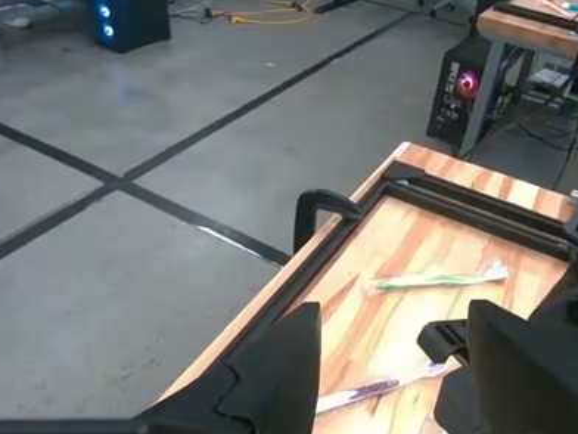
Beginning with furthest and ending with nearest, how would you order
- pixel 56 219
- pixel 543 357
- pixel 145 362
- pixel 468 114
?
pixel 468 114 > pixel 56 219 > pixel 145 362 > pixel 543 357

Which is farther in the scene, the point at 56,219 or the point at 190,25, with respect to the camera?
the point at 190,25

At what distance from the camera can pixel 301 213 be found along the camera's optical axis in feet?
2.41

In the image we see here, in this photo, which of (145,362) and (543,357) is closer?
(543,357)

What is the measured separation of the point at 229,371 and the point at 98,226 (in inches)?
82.23

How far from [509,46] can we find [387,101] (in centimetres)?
131.8

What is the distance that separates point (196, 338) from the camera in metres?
1.58

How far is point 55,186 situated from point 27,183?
12.0cm

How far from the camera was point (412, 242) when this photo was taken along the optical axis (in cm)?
69.3

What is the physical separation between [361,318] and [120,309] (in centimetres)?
128.9

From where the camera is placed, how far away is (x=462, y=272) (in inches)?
25.38

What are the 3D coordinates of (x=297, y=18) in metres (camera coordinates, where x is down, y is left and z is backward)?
(-1.744, -0.086, -4.293)

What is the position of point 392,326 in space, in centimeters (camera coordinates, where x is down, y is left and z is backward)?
(13.4, -12.7, -56.8)

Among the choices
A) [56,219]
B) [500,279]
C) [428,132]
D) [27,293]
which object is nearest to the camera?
[500,279]

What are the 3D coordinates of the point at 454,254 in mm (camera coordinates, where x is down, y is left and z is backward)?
(55, -243, -673)

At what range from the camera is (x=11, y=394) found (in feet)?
4.69

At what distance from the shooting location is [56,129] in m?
2.62

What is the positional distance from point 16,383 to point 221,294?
635mm

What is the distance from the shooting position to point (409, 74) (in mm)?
3430

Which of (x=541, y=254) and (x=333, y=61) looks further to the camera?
(x=333, y=61)

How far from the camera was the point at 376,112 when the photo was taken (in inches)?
115.38

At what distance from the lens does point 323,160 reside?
2.47 m

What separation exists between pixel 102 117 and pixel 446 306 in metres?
2.54
